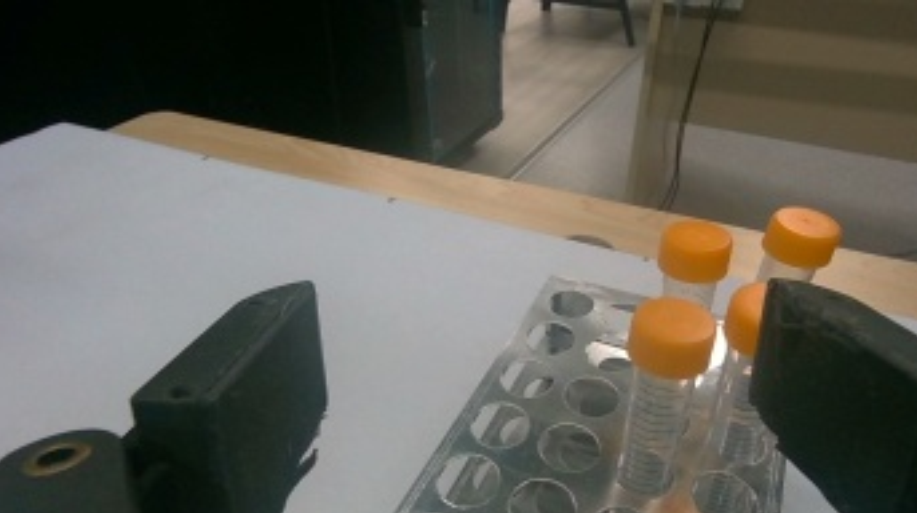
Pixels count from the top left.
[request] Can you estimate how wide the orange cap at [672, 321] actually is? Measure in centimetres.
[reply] 1.9 cm
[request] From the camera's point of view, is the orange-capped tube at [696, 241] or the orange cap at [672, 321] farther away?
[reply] the orange-capped tube
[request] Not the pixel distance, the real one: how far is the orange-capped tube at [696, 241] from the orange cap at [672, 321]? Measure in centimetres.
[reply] 3.9 cm
